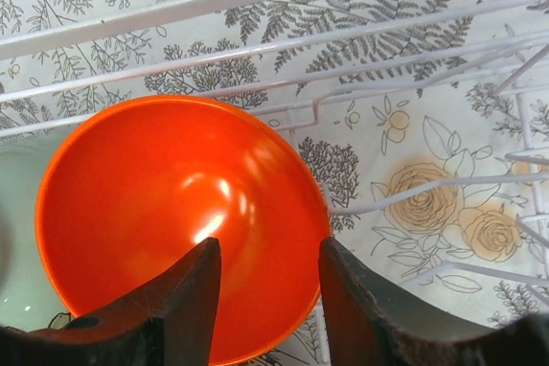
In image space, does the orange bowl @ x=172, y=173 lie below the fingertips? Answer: No.
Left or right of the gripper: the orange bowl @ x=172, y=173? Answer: Left.
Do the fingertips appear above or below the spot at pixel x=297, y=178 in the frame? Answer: Below.
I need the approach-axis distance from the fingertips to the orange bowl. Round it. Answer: Roughly 4 centimetres.
